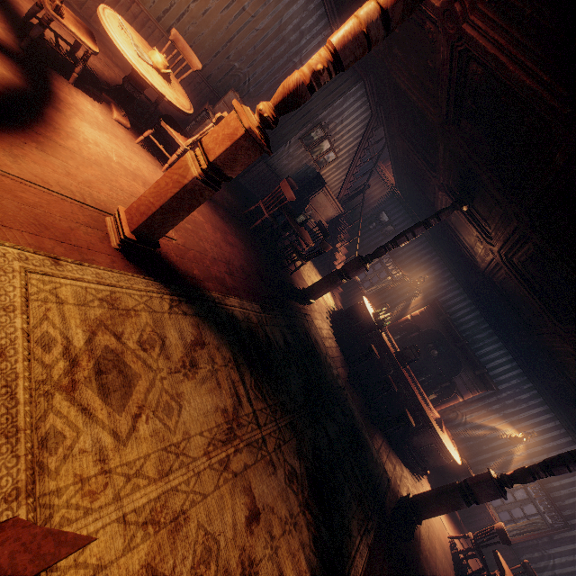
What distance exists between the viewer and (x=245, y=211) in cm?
638

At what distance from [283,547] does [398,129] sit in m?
8.09

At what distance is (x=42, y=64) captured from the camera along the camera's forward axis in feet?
10.6

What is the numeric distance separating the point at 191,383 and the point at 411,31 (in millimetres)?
5407

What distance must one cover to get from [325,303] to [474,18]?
6474mm

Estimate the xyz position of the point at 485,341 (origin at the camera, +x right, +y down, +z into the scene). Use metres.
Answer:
(6.32, 1.71, 9.22)

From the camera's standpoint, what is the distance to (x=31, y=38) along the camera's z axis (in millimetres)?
3016

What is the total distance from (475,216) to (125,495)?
22.3ft

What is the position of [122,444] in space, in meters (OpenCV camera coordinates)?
(-1.04, 0.98, 1.81)

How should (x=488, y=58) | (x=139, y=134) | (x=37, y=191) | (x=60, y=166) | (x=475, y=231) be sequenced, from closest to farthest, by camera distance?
(x=37, y=191)
(x=60, y=166)
(x=488, y=58)
(x=139, y=134)
(x=475, y=231)

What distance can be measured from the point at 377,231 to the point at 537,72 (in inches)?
347

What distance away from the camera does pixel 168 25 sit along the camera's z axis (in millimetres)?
5422

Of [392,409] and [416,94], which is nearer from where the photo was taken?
[416,94]

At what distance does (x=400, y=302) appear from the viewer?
34.6ft

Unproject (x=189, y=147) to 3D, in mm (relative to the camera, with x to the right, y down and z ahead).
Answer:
(-1446, -2067, 4227)

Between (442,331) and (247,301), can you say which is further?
(442,331)

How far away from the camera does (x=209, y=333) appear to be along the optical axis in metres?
3.11

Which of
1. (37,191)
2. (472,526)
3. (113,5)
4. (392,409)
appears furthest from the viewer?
(472,526)

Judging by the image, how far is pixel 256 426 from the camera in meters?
2.95

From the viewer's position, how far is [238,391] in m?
3.01

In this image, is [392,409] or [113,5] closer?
[113,5]

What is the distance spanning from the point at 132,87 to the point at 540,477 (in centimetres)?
833

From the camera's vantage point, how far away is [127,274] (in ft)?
8.54
